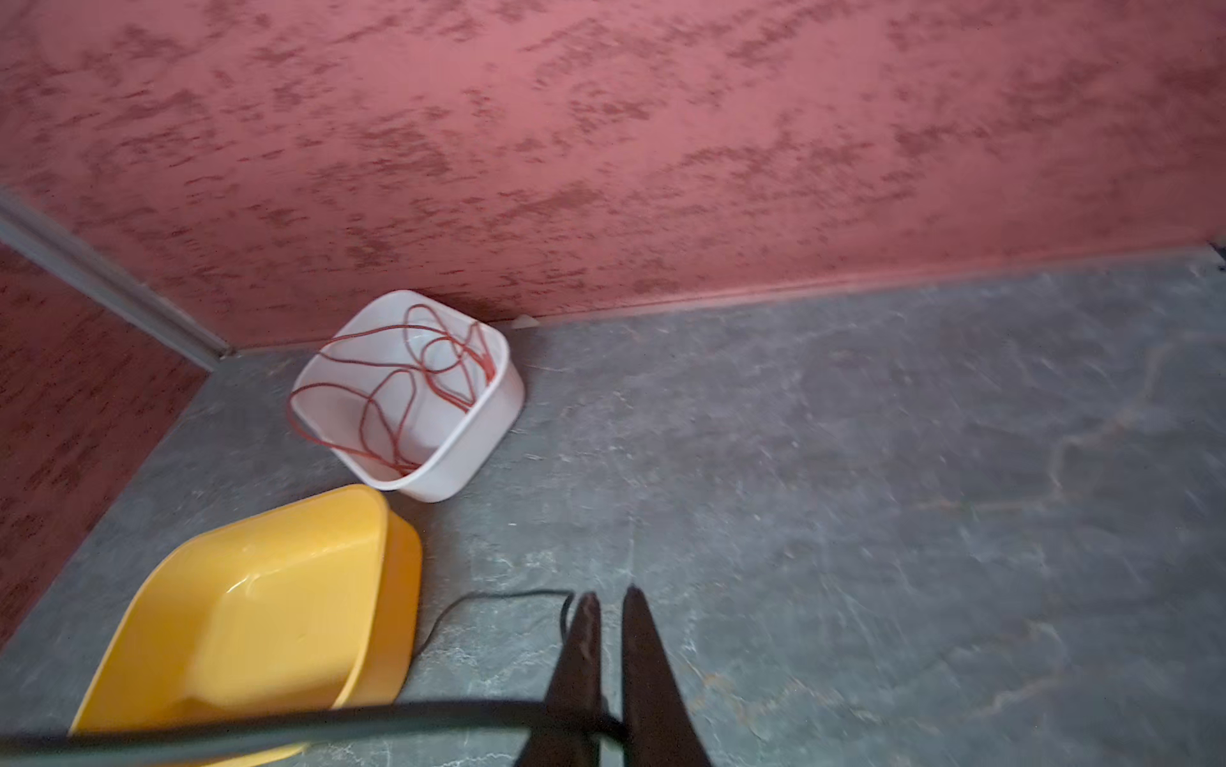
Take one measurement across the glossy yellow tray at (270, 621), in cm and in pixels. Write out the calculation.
Actual size ≈ 25.0 cm
Edge pixels: (122, 620), (419, 588)
Size in pixels = √((419 - 122)² + (620 - 588)²) = 299 px
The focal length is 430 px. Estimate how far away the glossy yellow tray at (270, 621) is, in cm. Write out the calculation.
Distance = focal length × actual size / size in pixels = 430 × 25.0 / 299 = 36.0 cm
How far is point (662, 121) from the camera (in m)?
0.326
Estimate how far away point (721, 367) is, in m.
0.390
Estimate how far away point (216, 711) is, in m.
0.348
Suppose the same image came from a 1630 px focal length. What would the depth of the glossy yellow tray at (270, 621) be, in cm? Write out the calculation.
Distance = focal length × actual size / size in pixels = 1630 × 25.0 / 299 = 136.3 cm
